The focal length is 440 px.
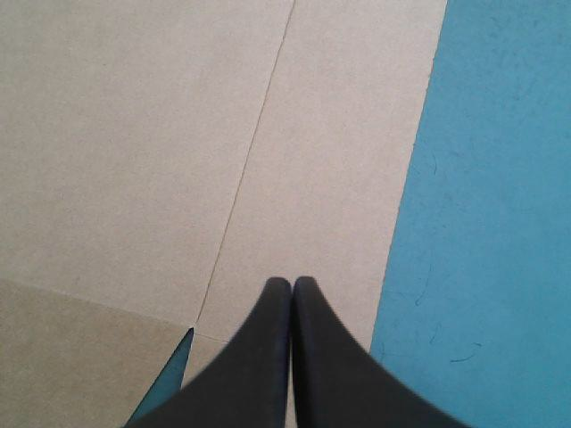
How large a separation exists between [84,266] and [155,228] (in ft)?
0.144

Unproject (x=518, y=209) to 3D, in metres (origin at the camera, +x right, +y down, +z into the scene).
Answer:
(0.148, 0.011, 0.281)

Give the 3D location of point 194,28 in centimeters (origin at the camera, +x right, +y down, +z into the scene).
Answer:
(-5.8, -10.5, 28.4)

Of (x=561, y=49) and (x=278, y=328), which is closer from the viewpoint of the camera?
(x=278, y=328)

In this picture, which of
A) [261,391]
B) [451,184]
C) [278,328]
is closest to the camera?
[261,391]

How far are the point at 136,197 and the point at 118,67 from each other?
8.3 centimetres

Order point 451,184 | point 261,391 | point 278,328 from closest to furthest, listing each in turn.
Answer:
point 261,391, point 278,328, point 451,184

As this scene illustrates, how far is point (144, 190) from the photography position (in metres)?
0.263

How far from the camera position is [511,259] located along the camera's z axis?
0.901 feet

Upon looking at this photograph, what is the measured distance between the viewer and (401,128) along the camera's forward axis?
0.931 feet

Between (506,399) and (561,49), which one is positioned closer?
(506,399)

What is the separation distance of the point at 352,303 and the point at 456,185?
0.328ft

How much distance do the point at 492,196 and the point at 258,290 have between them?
0.520 feet

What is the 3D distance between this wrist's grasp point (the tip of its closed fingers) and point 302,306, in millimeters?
23

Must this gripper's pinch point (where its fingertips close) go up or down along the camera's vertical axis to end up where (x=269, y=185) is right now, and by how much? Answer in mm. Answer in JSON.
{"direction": "up", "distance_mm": 37}

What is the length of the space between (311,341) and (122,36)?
255 millimetres

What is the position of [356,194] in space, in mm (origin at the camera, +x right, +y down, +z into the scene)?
(44, 1, 274)

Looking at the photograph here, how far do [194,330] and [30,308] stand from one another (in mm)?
90

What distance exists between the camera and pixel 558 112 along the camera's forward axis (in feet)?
0.967

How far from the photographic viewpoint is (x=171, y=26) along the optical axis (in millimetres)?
283

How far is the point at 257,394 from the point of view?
0.221 feet

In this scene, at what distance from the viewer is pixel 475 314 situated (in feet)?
0.877

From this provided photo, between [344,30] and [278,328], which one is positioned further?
[344,30]

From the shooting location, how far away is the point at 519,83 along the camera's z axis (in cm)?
29.6

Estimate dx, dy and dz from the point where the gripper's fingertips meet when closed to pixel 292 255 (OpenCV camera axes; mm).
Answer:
(3, 5, 141)

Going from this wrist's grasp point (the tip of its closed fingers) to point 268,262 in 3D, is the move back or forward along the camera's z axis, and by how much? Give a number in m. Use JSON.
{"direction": "forward", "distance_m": 0.139}

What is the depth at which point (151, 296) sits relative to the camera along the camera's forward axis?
25.2 centimetres
